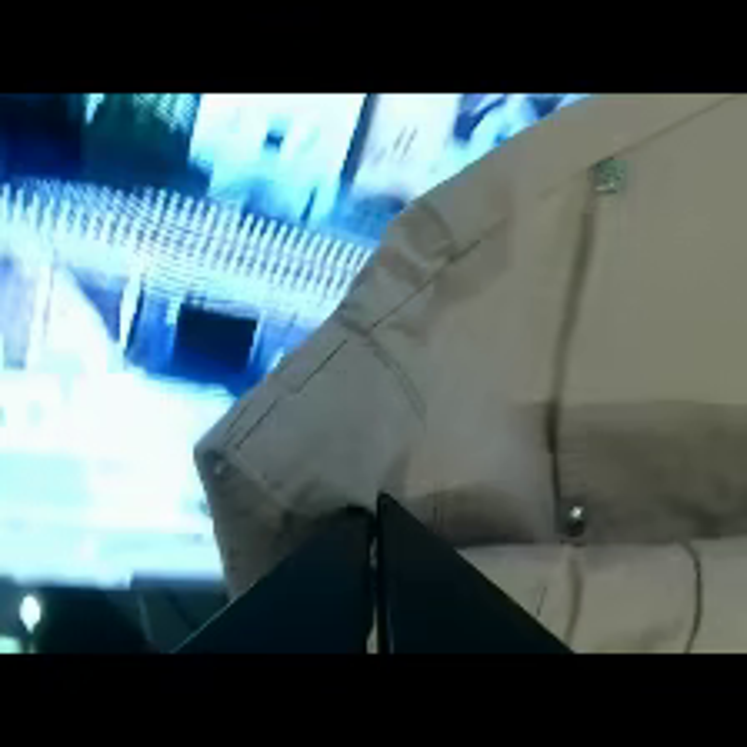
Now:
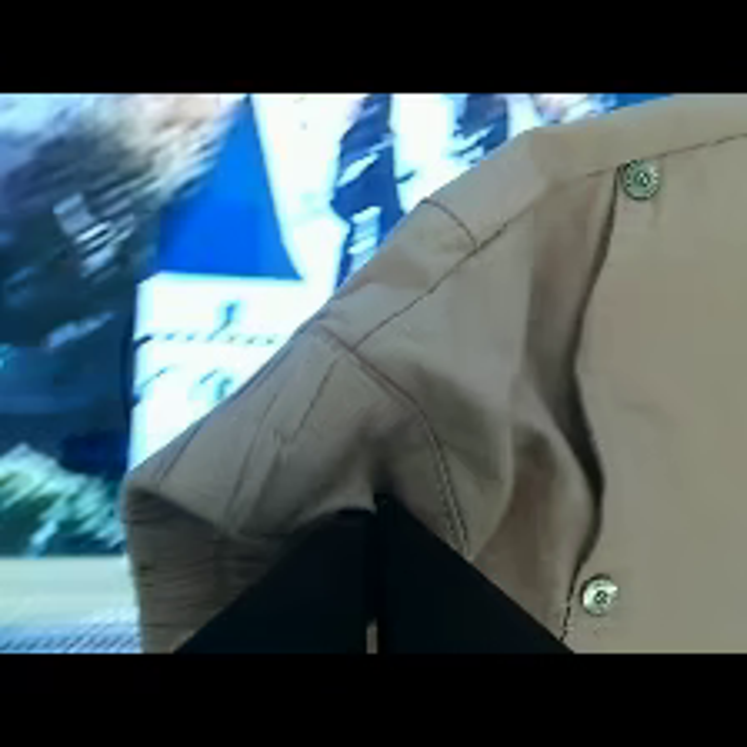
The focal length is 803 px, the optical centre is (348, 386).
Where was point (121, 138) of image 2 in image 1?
out of view
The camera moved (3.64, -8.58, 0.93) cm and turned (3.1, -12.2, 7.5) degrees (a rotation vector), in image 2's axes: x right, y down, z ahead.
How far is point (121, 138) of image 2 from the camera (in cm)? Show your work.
In image 1: out of view, so can't triangulate
Depth by eye ≈ 17.6 cm
